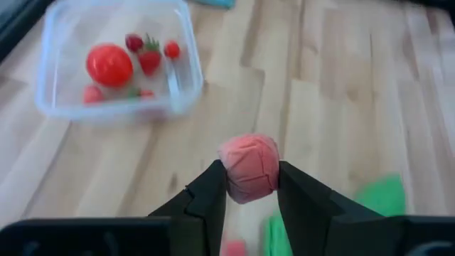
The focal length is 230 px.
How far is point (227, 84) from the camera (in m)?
0.355
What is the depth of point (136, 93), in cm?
32.5
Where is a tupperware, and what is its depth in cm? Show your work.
Pixel: (71, 32)
Edges: (40, 60), (198, 60)
Size in the image = 198 - 40 = 158 px
Physical size ≈ 22.7 cm
Depth = focal length * physical size / size in the image = 230 * 22.7 / 158 = 33.0 cm
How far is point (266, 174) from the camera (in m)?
0.103
